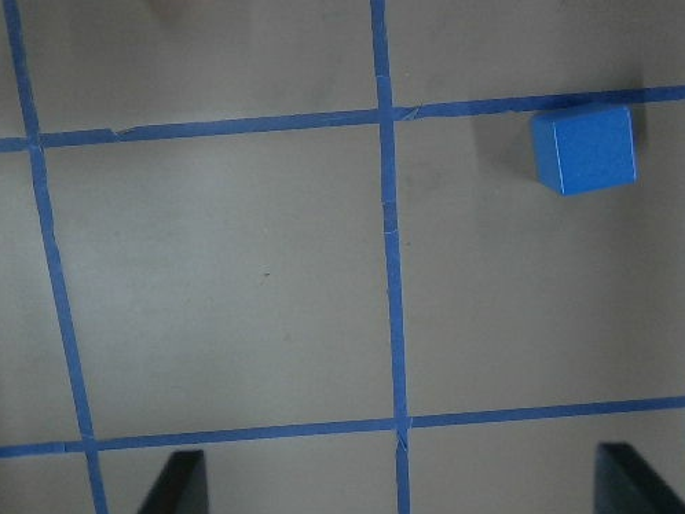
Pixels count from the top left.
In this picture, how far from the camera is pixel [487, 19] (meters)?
In this image, the depth of pixel [487, 19] is roughly 0.42m.
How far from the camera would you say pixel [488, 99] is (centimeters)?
Measured from the camera, pixel [488, 99] is 44cm away.
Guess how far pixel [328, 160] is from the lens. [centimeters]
The camera sees pixel [328, 160] at a depth of 45cm.
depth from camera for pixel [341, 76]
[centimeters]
Pixel [341, 76] appears at a camera distance of 43cm.
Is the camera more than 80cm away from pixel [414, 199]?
no
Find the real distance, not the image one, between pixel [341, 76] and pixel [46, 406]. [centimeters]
The vector from pixel [341, 76] to pixel [46, 406] has a length of 34cm.
